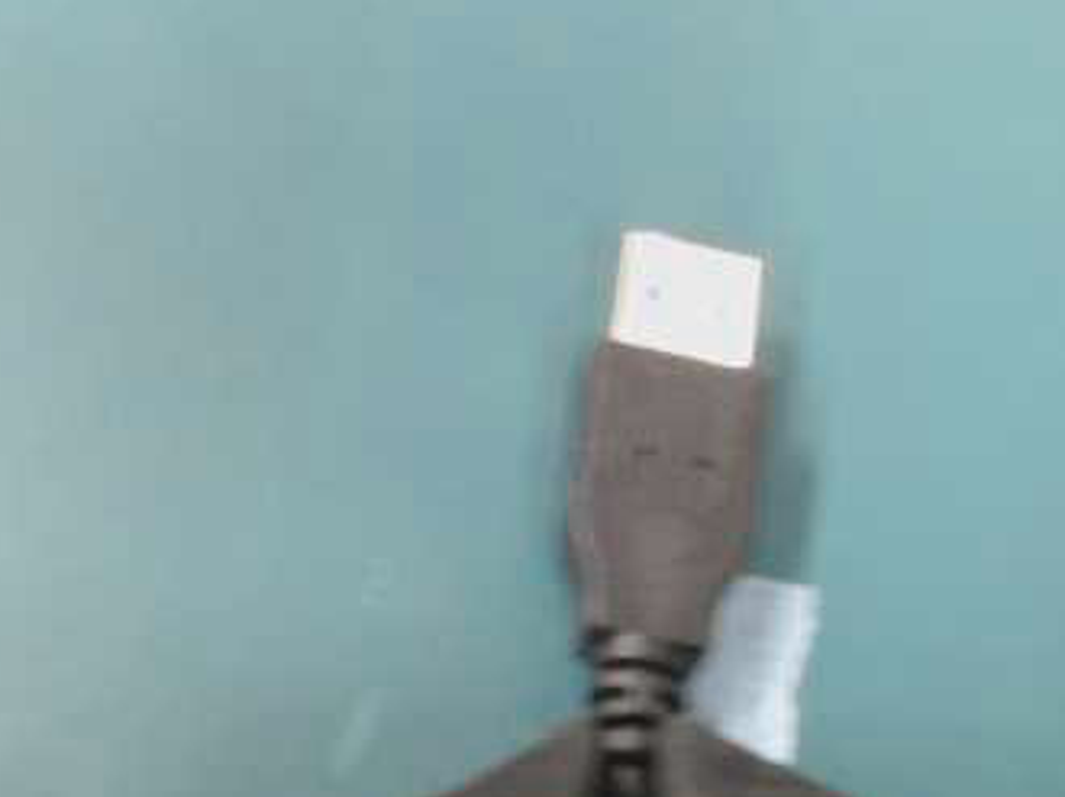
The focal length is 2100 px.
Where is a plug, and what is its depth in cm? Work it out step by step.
Location: (669, 446)
Edges: (574, 483), (752, 511)
Size in the image = sqrt((752 - 574)^2 + (511 - 483)^2) = 180 px
Actual size ≈ 1.4 cm
Distance = focal length * actual size / size in the image = 2100 * 1.4 / 180 = 16.3 cm
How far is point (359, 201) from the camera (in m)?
0.166
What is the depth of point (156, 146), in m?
0.166
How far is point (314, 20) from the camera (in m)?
0.173
